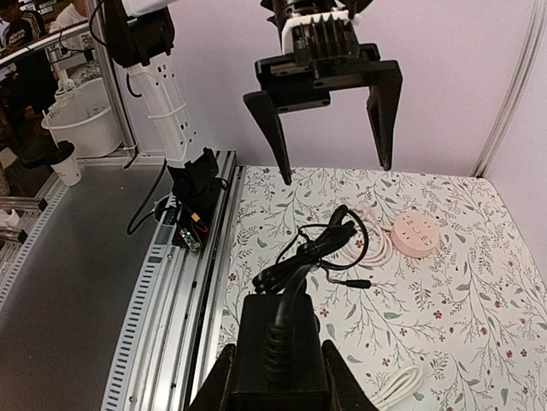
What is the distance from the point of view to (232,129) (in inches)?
28.31

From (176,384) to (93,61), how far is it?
799 millimetres

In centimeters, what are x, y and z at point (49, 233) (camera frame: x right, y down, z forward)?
(-55.0, 7.2, 56.2)

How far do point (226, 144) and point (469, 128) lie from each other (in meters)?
0.665

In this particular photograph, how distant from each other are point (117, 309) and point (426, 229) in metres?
0.611

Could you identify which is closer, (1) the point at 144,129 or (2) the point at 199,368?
(2) the point at 199,368

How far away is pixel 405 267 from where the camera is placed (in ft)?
1.684

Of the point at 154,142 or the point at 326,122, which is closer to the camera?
the point at 326,122

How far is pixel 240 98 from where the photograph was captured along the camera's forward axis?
65.6 cm

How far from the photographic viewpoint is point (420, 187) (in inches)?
26.33

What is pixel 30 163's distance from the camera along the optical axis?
134.5 cm

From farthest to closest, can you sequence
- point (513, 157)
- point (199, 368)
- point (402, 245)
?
point (513, 157), point (402, 245), point (199, 368)

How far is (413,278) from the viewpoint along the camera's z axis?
19.48 inches

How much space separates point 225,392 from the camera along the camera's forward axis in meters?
0.069

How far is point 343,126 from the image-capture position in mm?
685

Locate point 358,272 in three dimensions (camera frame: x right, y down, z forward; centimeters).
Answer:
(15.3, 12.6, 51.0)

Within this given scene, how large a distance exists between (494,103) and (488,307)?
0.515 meters
